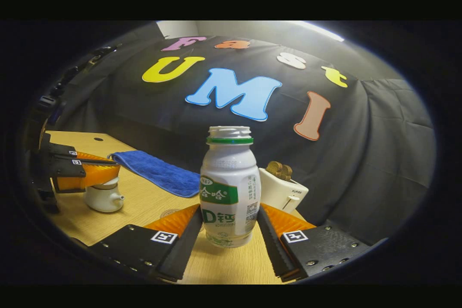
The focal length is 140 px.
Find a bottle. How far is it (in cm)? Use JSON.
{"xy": [231, 179], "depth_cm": 10.5}
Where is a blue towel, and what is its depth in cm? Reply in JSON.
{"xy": [177, 180], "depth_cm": 42.0}
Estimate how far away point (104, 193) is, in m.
0.16
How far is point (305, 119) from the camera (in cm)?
50.1
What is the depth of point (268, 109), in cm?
51.7
